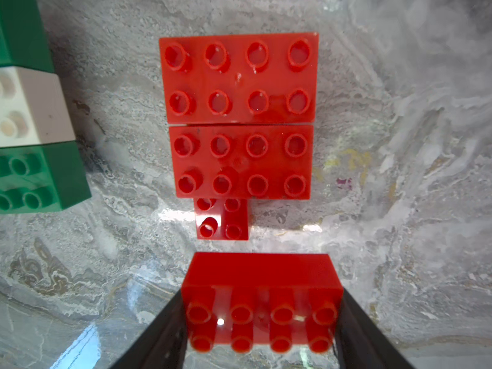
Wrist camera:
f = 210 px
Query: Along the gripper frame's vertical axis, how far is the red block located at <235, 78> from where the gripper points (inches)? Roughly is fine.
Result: Move the gripper 3 in up.
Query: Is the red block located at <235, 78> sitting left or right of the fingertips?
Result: Going by the photo, left.
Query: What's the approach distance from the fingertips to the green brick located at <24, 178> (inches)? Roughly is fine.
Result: 1 in in the pointing direction.
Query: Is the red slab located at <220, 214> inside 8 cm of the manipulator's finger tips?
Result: yes
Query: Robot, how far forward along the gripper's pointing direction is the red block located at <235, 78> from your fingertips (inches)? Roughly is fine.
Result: 1 in from the fingertips.
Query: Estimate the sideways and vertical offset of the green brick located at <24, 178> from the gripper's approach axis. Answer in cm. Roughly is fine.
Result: Move 12 cm left and 4 cm up.
